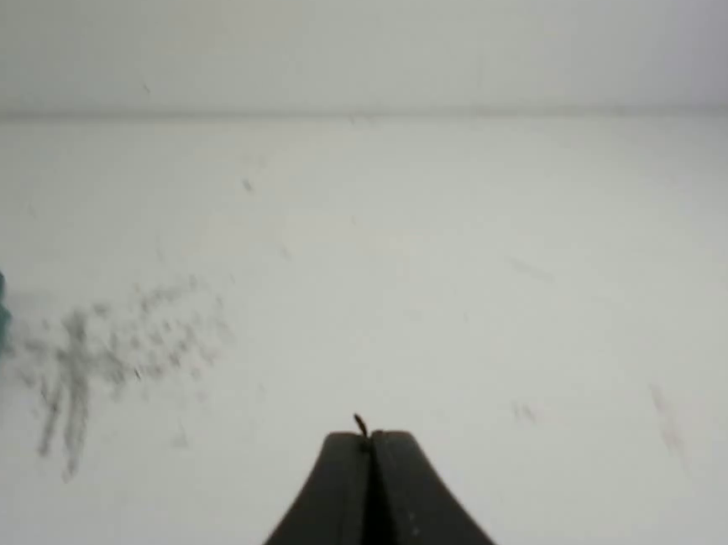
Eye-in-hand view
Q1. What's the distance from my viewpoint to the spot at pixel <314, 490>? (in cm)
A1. Around 9.4cm.

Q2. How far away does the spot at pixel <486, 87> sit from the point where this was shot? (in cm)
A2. Around 79.2cm.

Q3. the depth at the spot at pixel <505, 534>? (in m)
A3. Around 0.308m.

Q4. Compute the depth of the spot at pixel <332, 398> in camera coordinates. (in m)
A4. Around 0.379m.

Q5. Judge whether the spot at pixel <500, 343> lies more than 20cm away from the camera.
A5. Yep.

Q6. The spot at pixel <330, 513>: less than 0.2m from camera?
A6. Yep.

